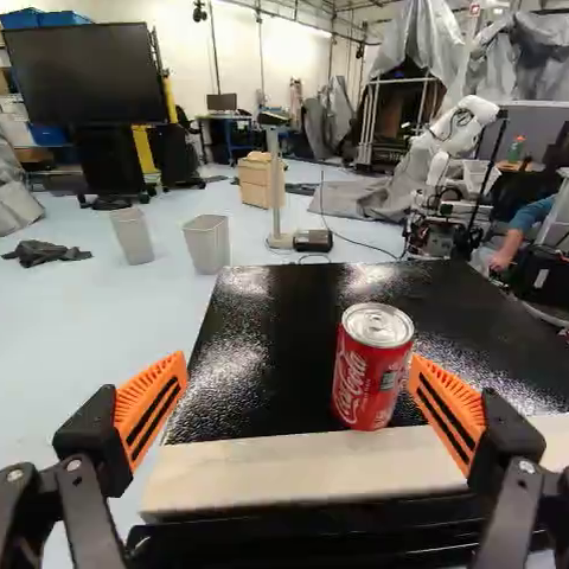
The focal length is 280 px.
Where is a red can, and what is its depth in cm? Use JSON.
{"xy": [376, 332], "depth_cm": 21.7}
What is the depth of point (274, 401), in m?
0.295
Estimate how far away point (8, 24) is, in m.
2.940
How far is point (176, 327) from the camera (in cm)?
159.5
